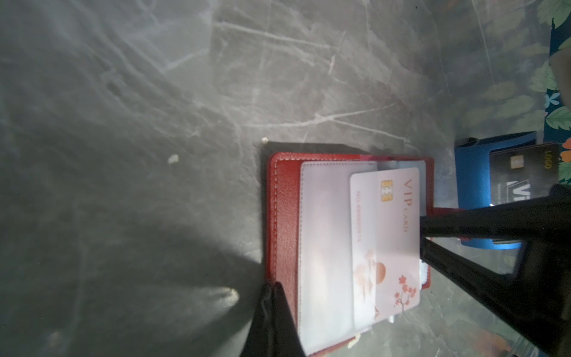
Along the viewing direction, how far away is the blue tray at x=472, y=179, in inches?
8
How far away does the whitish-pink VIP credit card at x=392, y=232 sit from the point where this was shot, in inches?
5
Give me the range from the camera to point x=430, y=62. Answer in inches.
7
